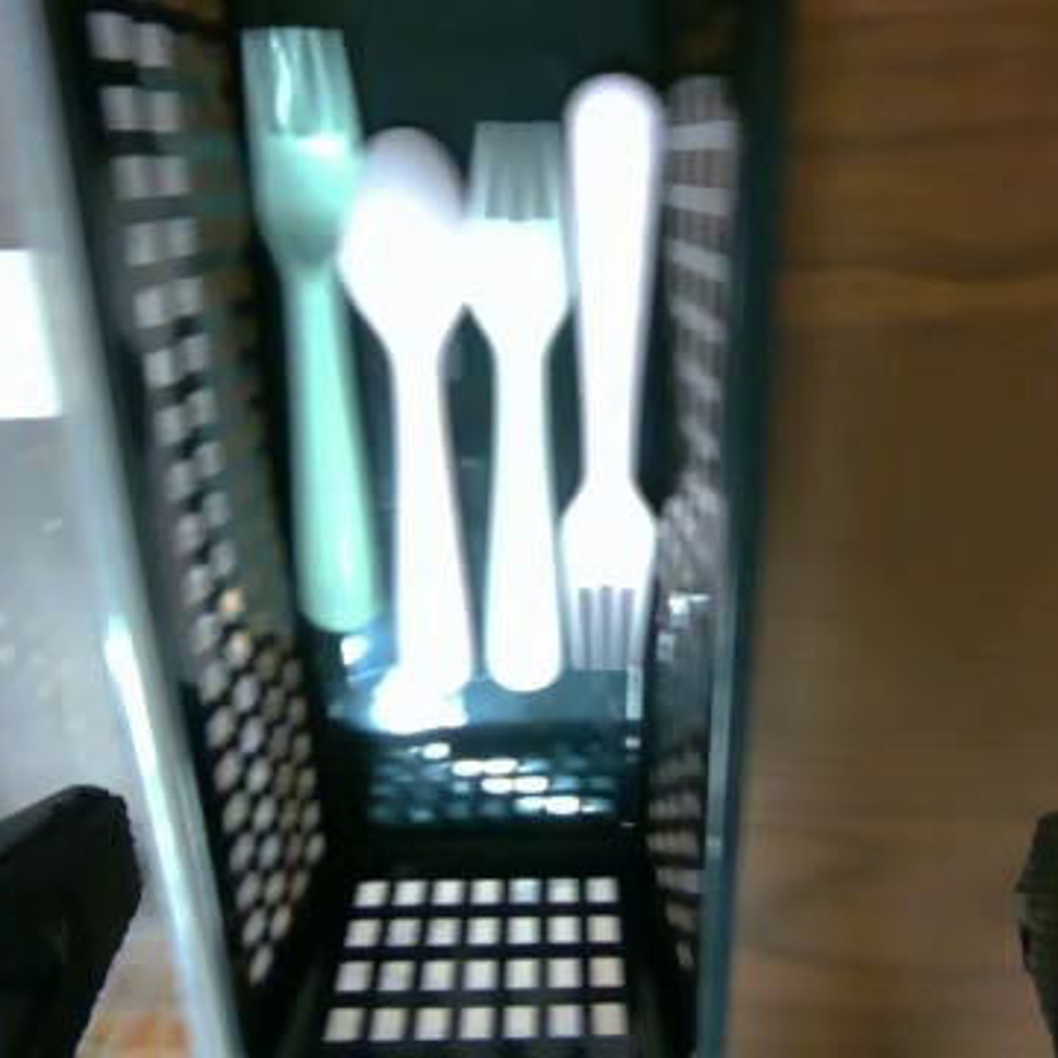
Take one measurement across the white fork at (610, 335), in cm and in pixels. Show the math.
Actual span ≈ 16.1 cm
Edge pixels: (608, 668), (613, 75)
Apparent span = √((613 - 608)² + (668 - 75)²) = 593 px
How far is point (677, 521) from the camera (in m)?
0.239
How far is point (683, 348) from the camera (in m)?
0.222
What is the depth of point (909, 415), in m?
0.272
